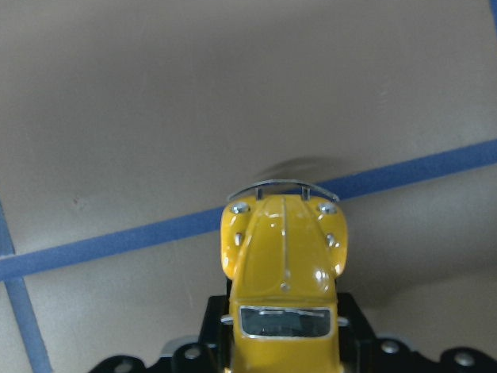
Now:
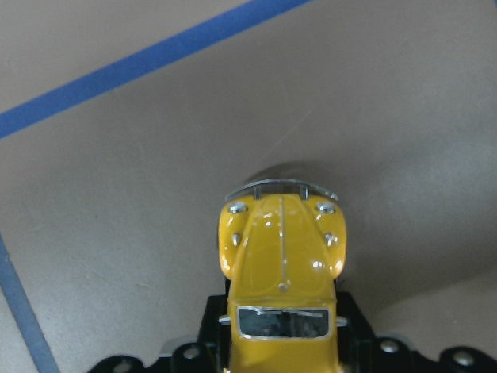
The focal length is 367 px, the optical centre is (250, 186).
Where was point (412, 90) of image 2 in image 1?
[444, 285]
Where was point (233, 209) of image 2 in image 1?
moved
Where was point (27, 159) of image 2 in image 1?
[81, 287]
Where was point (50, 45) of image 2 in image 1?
[116, 188]
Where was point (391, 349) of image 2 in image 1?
on the gripper
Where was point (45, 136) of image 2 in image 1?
[101, 269]
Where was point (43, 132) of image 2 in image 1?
[100, 265]
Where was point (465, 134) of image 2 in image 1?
[485, 330]
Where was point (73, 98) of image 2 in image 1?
[132, 239]
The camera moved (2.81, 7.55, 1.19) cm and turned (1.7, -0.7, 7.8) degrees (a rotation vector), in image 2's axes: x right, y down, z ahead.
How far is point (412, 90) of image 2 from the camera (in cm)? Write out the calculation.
Match in image 1: (444, 285)
Lens distortion: small
With the camera's turn undone = (444, 285) rotated by (-1.7, 0.7, -7.8) degrees = (464, 269)
Parallax in y = 269 - 90 = 179 px
Pixels from centre = 269 - 186 = 83 px
Depth = (focal length * move down - pixels from centre * move ahead) / parallax = (367 * 7.55 - 83 * 1.19) / 179 = (2770.85 - 98.77) / 179 = 2672.08 / 179 = 14.9 cm
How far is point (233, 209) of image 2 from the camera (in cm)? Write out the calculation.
Match in image 1: it moved, so can't triangulate
Estimated depth ~ 14.2 cm
